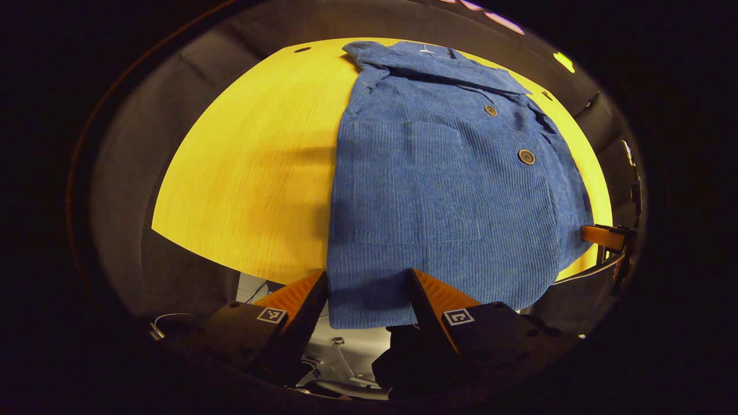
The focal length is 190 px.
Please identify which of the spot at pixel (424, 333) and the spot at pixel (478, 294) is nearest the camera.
The spot at pixel (424, 333), by the look of it.
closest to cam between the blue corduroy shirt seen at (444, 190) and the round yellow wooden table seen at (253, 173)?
Closer: the blue corduroy shirt
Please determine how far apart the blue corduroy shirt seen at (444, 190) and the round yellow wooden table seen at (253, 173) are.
Somewhere around 8.1 inches.
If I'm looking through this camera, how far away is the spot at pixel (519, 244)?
Maybe 5.2 inches.
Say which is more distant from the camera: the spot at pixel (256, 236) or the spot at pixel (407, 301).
The spot at pixel (256, 236) is the more distant one.
